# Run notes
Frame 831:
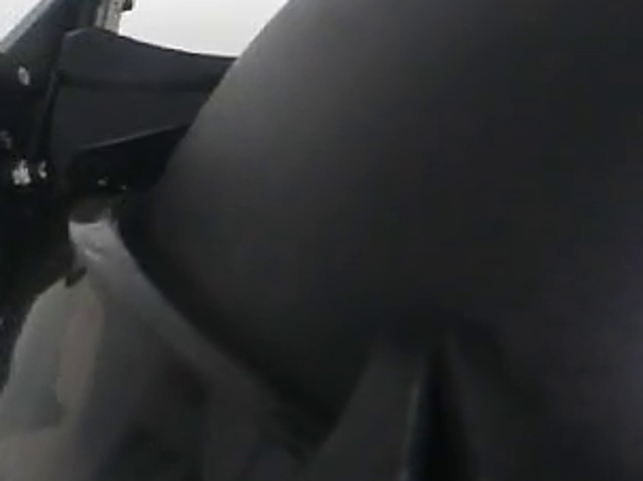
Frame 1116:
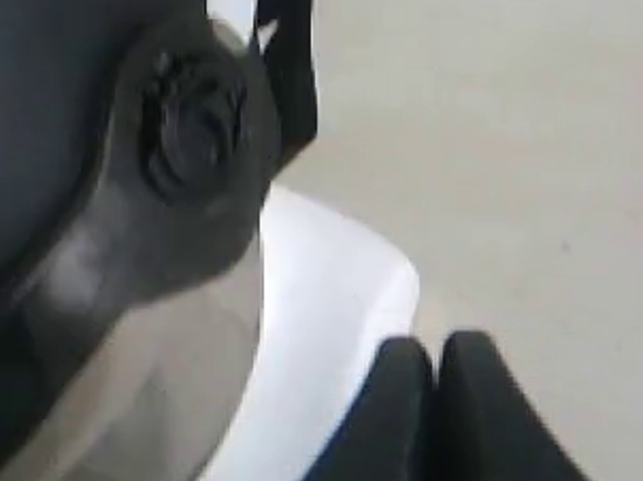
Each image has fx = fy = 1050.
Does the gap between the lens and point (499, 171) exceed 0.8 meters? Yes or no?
No.
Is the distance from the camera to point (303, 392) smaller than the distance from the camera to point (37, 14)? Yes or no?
No.
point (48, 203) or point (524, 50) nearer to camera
Point (48, 203).
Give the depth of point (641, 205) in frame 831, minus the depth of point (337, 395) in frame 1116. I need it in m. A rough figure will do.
-0.34 meters.
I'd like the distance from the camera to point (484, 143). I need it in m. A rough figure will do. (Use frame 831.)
0.11 meters.
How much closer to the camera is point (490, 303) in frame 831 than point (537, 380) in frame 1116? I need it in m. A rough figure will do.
0.38 meters.
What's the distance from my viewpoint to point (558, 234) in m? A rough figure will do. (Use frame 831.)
0.10 meters.
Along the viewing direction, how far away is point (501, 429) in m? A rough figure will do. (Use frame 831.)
0.09 meters.
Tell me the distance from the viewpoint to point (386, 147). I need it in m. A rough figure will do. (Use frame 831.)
0.12 meters.
